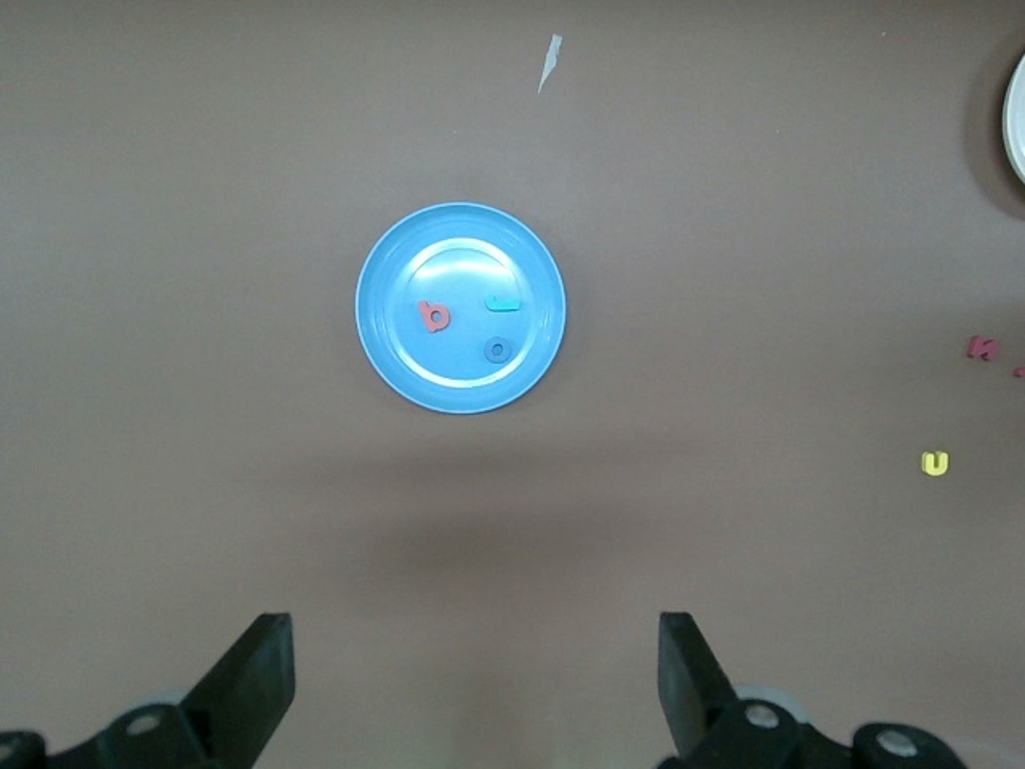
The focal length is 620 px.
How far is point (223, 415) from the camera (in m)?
0.612
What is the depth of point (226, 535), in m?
0.628
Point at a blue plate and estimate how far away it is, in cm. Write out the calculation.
Location: (460, 295)
Edges: (460, 202), (460, 412)
Size in pixels = 412 − 202 = 210 px
True size ≈ 19.7 cm
Depth = focal length × true size ÷ size in pixels = 620 × 19.7 ÷ 210 = 58.2 cm
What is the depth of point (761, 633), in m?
0.664
